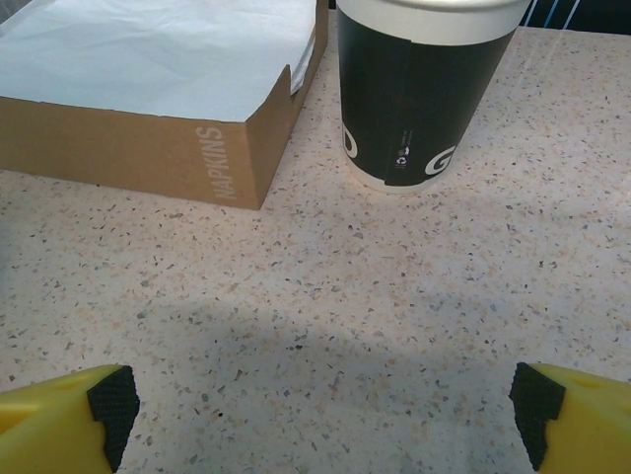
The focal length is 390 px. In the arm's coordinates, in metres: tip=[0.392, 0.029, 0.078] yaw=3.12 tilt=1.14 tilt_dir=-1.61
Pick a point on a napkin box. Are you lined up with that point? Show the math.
Napkin box: at (148, 109)
Going straight down, the gripper lands at: (317, 445)
Offset right in the image ≈ -0.087 m
Offset up in the image ≈ 0.143 m
Image right, in the arm's axes = (cos(yaw), sin(yaw)) = (cos(3.12), sin(3.12)) = (-1.000, 0.022)
Image up, in the arm's axes = (-sin(yaw), cos(yaw)) = (-0.022, -1.000)
Move = offset right × image right + offset up × image up = -0.087 × (-1.000, 0.022) + 0.143 × (-0.022, -1.000) = (0.084, -0.145) m
Goal = tip + move = (0.392, 0.029) + (0.084, -0.145) = (0.476, -0.116) m
Distance to move = √(0.084² + (-0.145)²) = 0.168 m
Lined up (within 0.02 m)? 0.168 ≥ 0.02, so no
